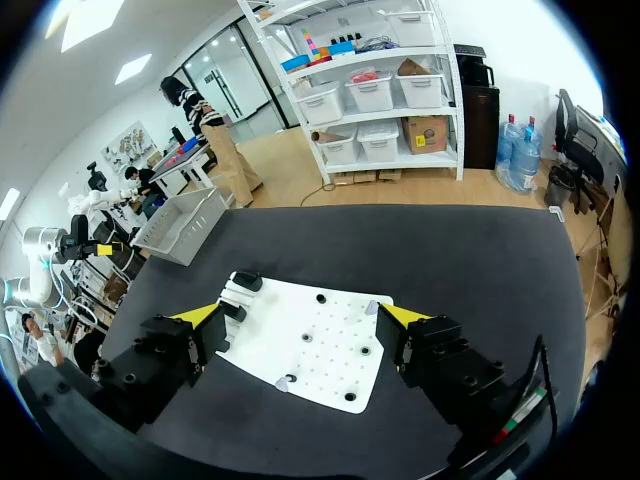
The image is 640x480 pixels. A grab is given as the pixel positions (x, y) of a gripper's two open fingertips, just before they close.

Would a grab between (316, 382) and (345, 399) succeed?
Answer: No

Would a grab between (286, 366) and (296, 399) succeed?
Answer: Yes

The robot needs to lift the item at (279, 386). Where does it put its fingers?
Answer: [[276, 374], [302, 394]]

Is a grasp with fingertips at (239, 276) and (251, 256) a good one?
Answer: No

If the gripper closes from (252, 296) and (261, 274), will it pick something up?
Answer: Yes

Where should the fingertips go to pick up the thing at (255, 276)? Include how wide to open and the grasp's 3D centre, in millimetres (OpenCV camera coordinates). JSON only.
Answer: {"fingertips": [[239, 297], [269, 270]], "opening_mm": 72, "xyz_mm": [-92, 88, 350]}

